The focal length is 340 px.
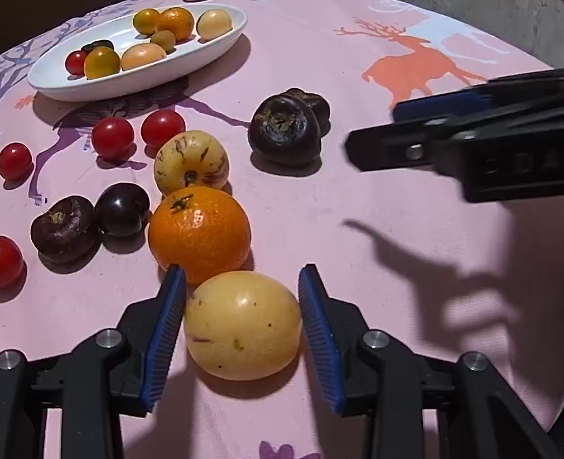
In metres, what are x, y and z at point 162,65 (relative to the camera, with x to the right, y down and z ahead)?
(-0.094, -0.130, 0.239)

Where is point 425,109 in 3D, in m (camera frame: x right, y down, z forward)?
(0.082, -0.064, 0.171)

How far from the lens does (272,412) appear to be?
11.5 cm

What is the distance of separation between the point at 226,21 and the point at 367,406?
377 millimetres

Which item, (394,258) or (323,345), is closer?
(323,345)

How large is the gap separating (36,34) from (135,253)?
140.4 cm

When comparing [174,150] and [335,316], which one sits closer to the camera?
[335,316]

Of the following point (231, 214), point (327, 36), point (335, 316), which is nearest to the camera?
point (335, 316)

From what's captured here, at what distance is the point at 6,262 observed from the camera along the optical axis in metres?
0.140

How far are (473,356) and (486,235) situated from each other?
0.370 ft

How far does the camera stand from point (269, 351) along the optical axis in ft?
0.357

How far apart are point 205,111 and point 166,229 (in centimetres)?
15.2

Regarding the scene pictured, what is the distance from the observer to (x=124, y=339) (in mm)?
75

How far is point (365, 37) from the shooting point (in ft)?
1.127

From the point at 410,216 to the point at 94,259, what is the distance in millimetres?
172

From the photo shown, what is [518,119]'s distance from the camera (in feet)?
0.262

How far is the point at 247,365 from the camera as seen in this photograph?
0.357 feet

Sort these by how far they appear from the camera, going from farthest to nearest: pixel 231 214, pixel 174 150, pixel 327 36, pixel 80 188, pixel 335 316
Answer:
pixel 327 36, pixel 80 188, pixel 174 150, pixel 231 214, pixel 335 316

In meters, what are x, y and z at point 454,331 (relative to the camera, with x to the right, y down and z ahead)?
(0.076, 0.045, 0.131)

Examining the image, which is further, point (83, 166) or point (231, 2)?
point (231, 2)

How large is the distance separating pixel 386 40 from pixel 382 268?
0.303m

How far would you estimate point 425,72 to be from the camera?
28.8 cm

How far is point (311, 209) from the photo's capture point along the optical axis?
0.605 ft
